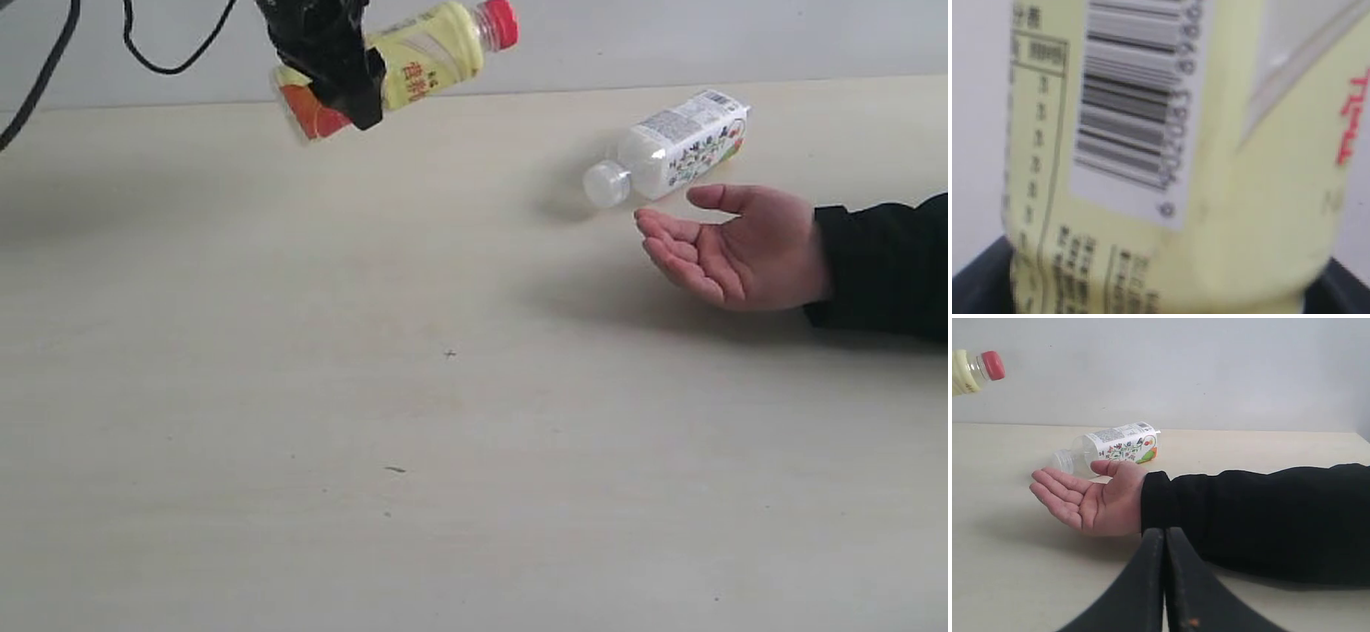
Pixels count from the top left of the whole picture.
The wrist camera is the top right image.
Distance from camera to the yellow bottle located at x=1190, y=222: does it exceed 140 mm? Write 1 for yes and 0 for no.
0
At what distance from the camera does point x=979, y=306 appear? Report lengths in millimeters.
86 mm
What is the depth value of point x=1075, y=254? Report lengths in millimeters.
76 mm
Report the depth value at point x=1011, y=254. Report lengths in millimeters.
102 mm
